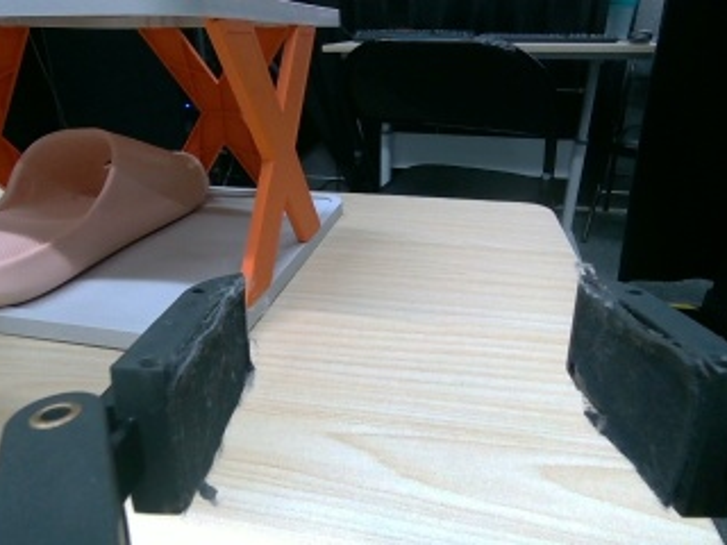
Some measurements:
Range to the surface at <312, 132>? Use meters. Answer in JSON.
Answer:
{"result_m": 2.337}
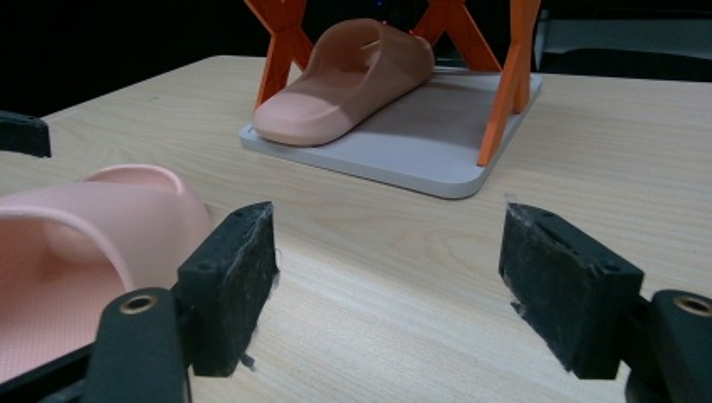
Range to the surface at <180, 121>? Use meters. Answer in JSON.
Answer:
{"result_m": 0.440}
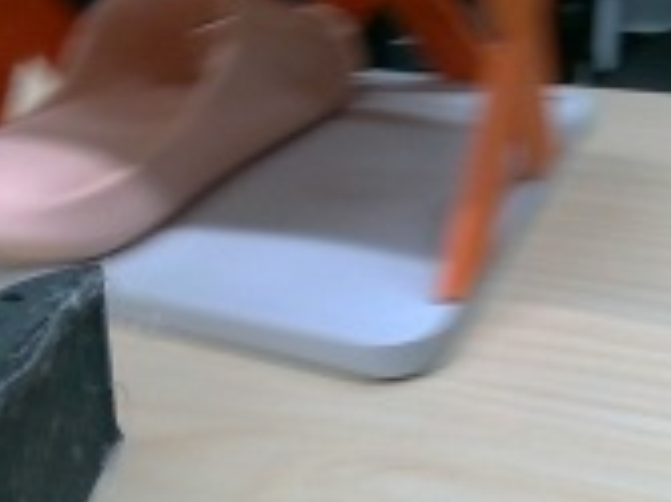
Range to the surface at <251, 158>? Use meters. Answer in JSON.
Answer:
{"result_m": 0.401}
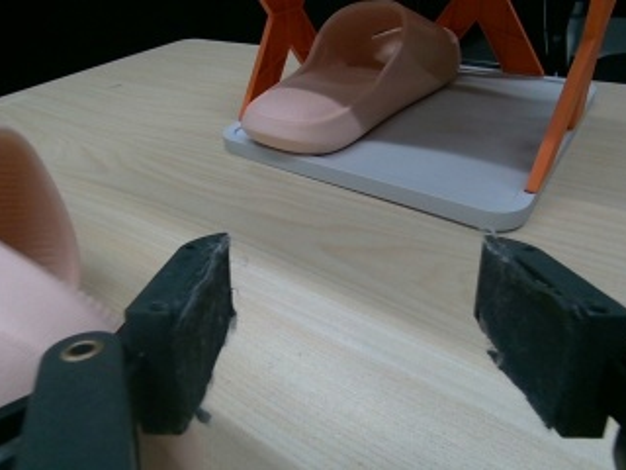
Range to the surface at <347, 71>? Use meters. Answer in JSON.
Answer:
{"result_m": 0.376}
